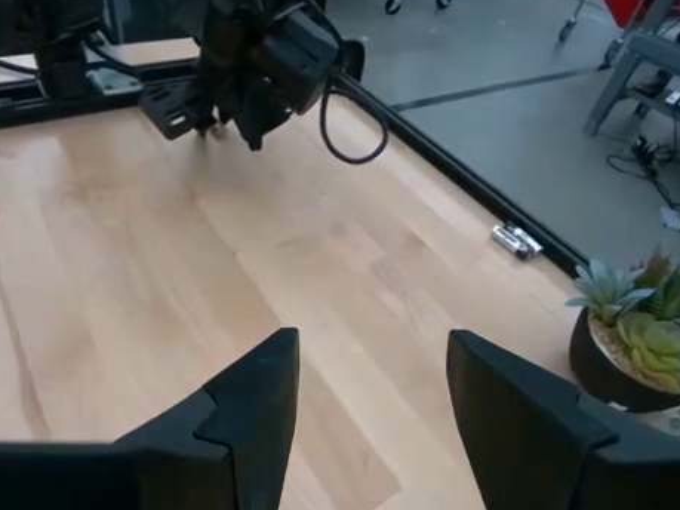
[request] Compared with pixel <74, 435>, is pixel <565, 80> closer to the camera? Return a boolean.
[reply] false
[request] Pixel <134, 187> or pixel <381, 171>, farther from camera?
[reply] pixel <381, 171>
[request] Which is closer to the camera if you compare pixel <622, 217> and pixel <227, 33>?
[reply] pixel <227, 33>
